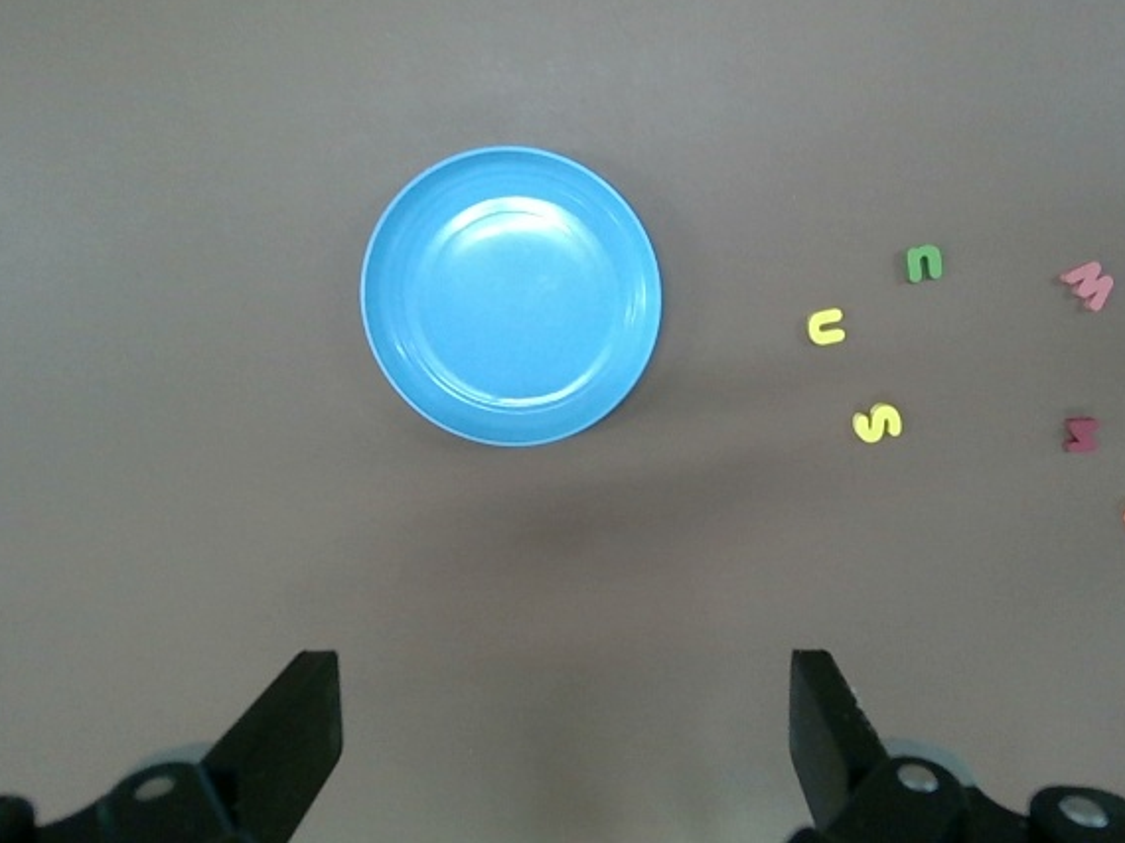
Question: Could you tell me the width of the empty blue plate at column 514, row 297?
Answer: That'd be about 199 millimetres.

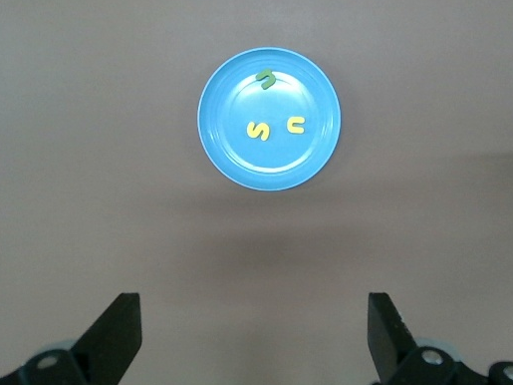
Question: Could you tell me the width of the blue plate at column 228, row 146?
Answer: That'd be about 199 millimetres.

